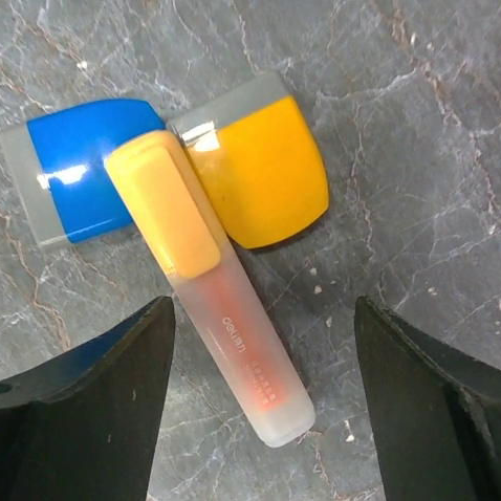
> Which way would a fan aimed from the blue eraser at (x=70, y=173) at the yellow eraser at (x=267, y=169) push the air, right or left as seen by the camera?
right
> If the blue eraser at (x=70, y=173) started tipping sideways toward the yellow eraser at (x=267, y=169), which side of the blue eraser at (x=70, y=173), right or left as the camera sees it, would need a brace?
right
